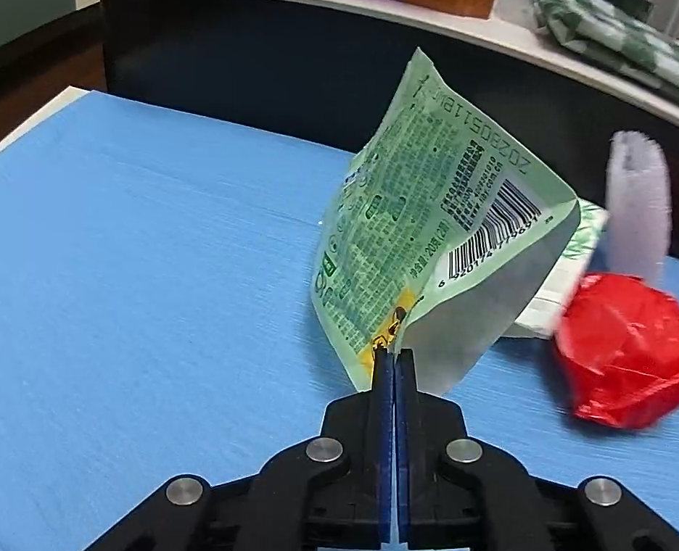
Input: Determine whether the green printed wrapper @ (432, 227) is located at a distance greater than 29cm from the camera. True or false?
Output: false
